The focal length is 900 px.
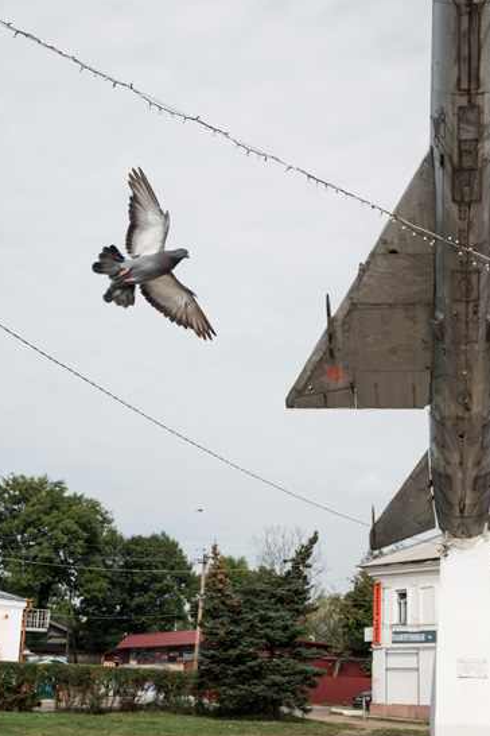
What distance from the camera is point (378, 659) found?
1601 inches

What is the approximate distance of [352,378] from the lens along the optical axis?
17381 mm

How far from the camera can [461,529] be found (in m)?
19.0

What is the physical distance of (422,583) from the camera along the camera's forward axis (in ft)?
129

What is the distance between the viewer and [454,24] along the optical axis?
38.4ft

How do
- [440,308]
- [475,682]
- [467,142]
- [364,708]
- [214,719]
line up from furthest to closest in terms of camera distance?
1. [364,708]
2. [214,719]
3. [475,682]
4. [440,308]
5. [467,142]

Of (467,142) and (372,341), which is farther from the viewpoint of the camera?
(372,341)

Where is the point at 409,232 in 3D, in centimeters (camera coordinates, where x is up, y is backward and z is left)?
(251, -1675, -307)

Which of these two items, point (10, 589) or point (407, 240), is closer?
point (407, 240)

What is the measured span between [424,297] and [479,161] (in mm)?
3889

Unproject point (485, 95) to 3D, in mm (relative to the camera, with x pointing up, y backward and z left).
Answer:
(3738, -12408, -3306)

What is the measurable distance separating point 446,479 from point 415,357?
2.74 m

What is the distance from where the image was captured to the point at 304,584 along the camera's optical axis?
3445 centimetres

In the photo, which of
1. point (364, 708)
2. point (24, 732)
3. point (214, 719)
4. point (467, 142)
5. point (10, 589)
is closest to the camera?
point (467, 142)

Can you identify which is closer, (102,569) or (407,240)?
(407,240)

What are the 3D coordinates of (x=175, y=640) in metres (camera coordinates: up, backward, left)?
(-19.98, -65.79, 5.05)

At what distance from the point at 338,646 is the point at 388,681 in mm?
18269

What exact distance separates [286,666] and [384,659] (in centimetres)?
895

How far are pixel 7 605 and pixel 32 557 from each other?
30675 mm

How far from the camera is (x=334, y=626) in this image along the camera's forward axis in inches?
3010

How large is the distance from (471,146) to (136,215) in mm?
6618

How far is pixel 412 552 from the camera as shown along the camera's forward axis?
41.2 metres

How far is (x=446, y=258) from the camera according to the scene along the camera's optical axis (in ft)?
49.3
